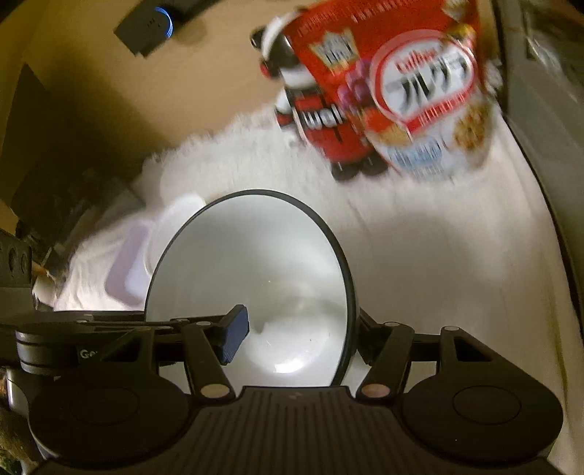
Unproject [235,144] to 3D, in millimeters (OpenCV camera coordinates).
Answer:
(-106, -185, 447)

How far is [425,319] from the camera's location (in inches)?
9.49

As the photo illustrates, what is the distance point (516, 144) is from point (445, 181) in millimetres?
112

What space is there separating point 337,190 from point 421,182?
12.2cm

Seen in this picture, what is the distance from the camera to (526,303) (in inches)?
7.38

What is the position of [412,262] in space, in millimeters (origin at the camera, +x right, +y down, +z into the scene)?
(128, 13, 277)

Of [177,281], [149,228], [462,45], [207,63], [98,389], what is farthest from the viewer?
[149,228]

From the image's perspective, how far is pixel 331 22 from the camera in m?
0.18

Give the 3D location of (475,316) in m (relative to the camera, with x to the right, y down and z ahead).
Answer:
(0.174, 0.064, 0.215)

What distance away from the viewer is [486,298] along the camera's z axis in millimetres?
215

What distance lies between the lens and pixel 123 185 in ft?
1.46

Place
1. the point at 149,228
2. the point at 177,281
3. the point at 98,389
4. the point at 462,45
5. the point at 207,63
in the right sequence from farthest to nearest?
the point at 149,228 → the point at 207,63 → the point at 462,45 → the point at 177,281 → the point at 98,389

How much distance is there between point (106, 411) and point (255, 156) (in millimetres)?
441

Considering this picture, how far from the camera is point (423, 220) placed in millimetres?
293

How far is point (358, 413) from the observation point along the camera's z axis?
0.161 feet

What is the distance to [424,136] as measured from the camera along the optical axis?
9.76 inches

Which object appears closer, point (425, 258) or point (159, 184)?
point (425, 258)

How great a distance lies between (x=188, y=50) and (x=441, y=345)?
0.48 m

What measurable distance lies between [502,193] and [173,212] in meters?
0.48

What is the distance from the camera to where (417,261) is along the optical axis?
0.902 feet

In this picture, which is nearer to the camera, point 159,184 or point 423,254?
point 423,254

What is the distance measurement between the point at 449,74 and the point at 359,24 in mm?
111
